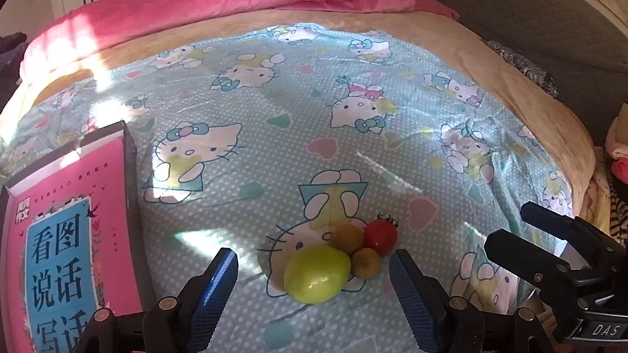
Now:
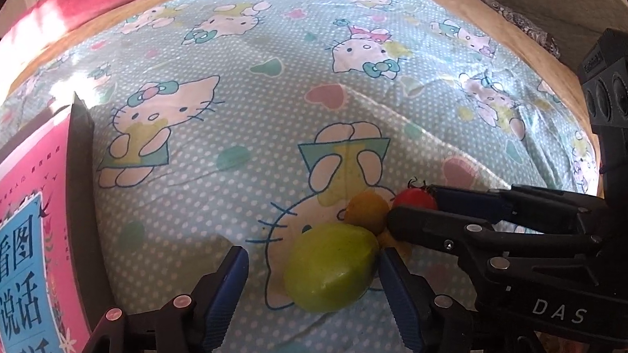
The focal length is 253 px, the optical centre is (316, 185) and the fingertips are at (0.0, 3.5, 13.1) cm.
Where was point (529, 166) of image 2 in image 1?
[490, 205]
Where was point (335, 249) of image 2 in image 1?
[319, 260]
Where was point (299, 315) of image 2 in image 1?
[289, 302]
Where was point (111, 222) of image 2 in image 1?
[156, 228]
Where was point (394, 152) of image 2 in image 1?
[369, 193]
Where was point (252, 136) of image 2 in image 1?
[265, 176]
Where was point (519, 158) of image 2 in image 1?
[481, 199]
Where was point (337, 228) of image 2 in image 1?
[321, 246]
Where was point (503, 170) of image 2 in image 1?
[462, 209]
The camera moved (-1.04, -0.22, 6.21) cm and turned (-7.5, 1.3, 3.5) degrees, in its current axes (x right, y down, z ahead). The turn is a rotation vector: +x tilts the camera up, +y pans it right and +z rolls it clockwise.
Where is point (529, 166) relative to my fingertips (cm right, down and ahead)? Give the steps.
Match in image 1: (490, 205)
Lens distortion: too large to triangulate
Depth by eye ≈ 17.3 cm
Right of the camera ≈ 19.8 cm
Down from the camera ≈ -1.8 cm
Offset = (right, down, depth) - fingertips = (19.8, -1.8, 17.3) - (0.0, 3.5, 13.1) = (19.8, -5.3, 4.2) cm
Between the fingers? no
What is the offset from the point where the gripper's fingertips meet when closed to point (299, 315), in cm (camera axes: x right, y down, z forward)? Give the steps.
Match in image 1: (289, 302)
Lens distortion: large, but it has little effect on this depth
With the camera's turn undone = (289, 302) rotated by (7.5, -1.3, -3.5) degrees = (291, 266)
Disparity in y = 266 - 315 = -49 px
Pixels from centre = 266 - 185 = 81 px
Depth = (focal length × move down - pixels from centre × move ahead) / disparity = (253 × (-0.22) - 81 × 6.21) / (-49) = (-55.66 - 503.01) / (-49) = -558.67 / (-49) = 11.4 cm
Right of the camera ≈ -0.8 cm
Down from the camera ≈ 6.4 cm
Offset = (right, down, depth) - fingertips = (-0.8, 6.4, 11.4) - (0.0, 3.5, 13.1) = (-0.8, 2.9, -1.7) cm
Between the fingers? no
